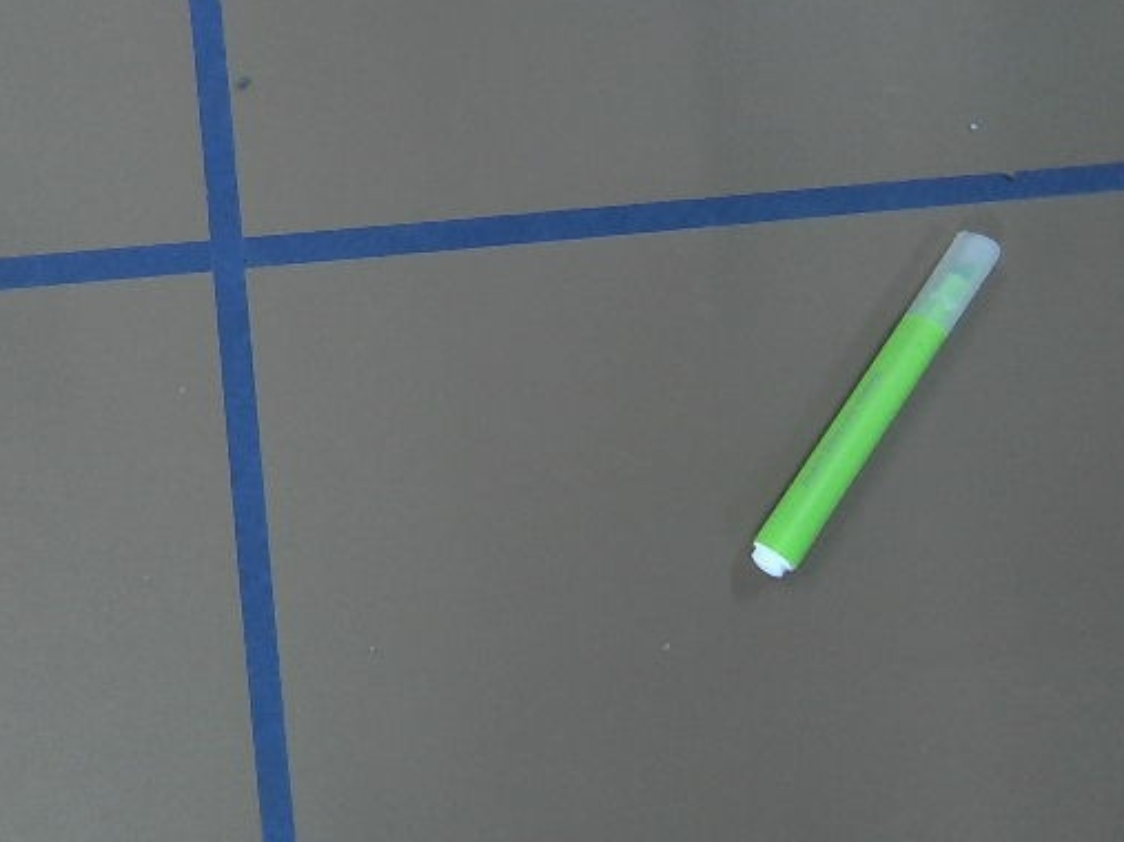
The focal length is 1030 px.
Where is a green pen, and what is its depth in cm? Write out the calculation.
Position in the image: (881, 393)
Endpoints: (765, 569), (982, 235)
Apparent size = sqrt((982 - 765)**2 + (569 - 235)**2) = 398 px
Real size ~ 13.4 cm
Distance from the camera = focal length * real size / apparent size = 1030 * 13.4 / 398 = 34.7 cm
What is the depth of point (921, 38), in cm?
35.9
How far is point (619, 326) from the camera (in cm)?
34.4
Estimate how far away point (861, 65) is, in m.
0.356
